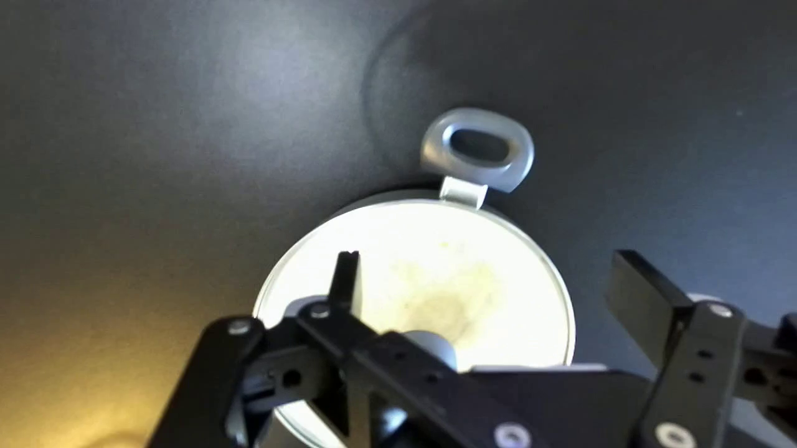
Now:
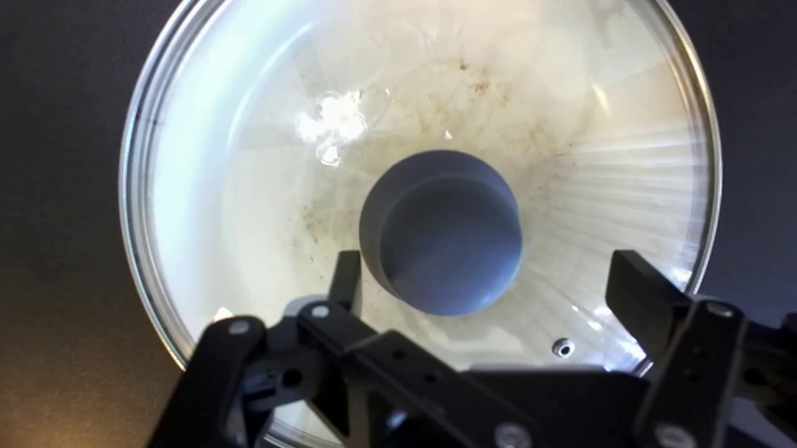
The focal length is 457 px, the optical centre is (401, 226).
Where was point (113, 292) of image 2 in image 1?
hidden
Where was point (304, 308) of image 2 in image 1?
on the gripper
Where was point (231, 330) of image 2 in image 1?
on the gripper
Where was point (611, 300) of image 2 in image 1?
on the gripper
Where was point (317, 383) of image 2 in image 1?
on the gripper
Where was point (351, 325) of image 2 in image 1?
on the gripper
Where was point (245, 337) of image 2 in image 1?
on the gripper
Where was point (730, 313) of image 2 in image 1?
on the gripper
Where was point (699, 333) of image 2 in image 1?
on the gripper
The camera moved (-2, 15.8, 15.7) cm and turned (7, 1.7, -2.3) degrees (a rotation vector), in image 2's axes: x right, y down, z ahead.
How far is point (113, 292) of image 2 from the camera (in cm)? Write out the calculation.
Same point in image 1: hidden, so can't triangulate
Depth by eye ~ 28.4 cm
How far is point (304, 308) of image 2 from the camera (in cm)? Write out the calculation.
Same point in image 1: it moves with the camera, so can't triangulate
Depth by eye ~ 11.7 cm
